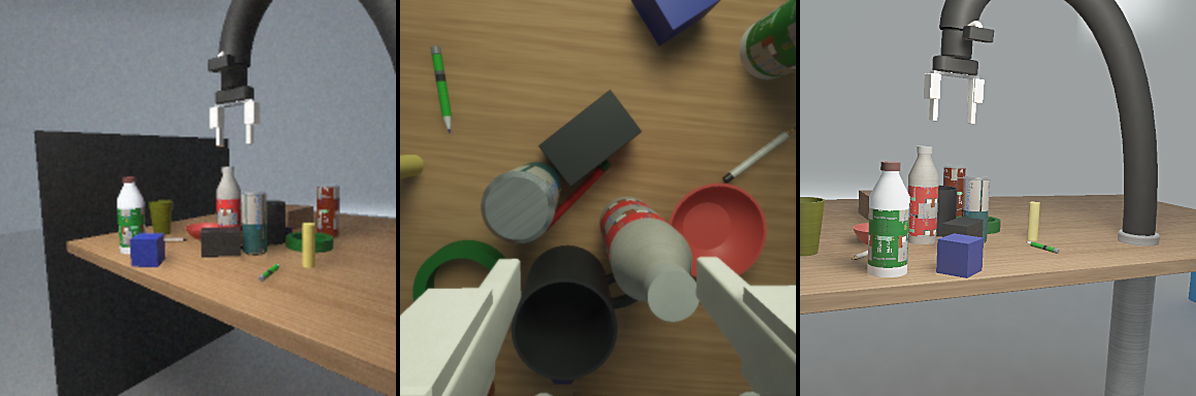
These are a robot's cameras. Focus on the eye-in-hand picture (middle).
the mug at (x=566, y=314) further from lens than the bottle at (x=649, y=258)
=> Yes.
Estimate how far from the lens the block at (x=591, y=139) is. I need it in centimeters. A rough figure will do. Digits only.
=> 33
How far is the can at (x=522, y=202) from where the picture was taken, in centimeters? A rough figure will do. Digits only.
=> 25
